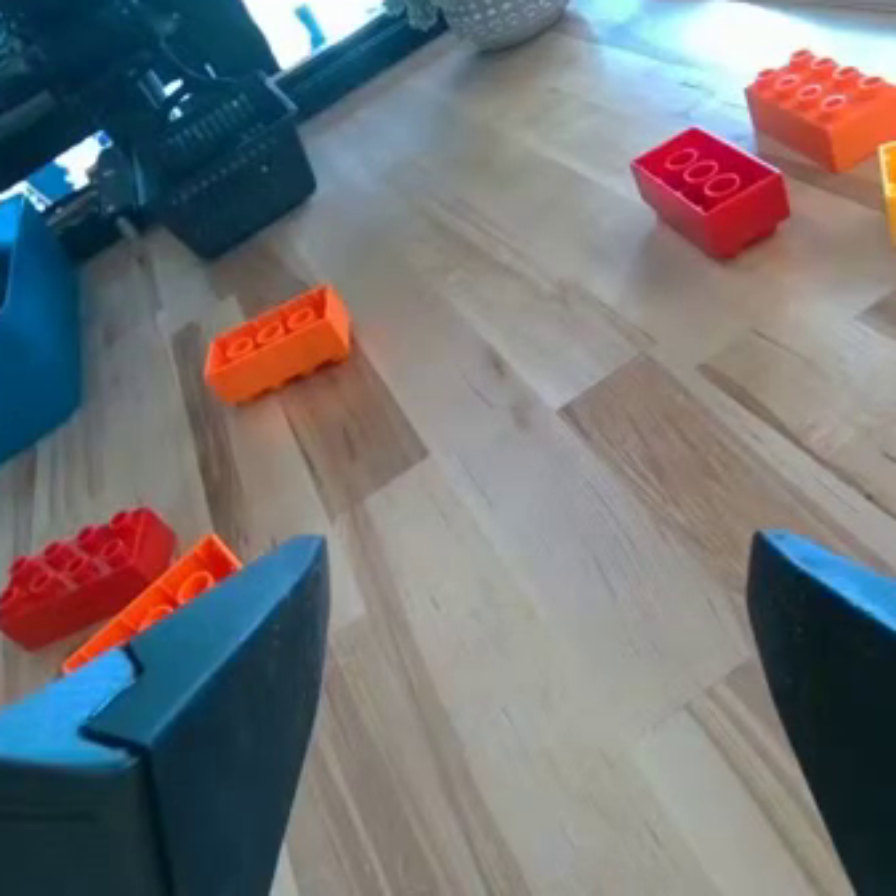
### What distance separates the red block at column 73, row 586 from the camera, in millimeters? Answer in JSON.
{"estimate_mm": 313}

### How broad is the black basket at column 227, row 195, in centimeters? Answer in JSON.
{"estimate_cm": 9.8}

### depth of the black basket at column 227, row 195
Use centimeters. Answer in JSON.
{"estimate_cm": 51.9}

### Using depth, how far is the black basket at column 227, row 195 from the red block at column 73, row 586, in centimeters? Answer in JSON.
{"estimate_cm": 28.4}

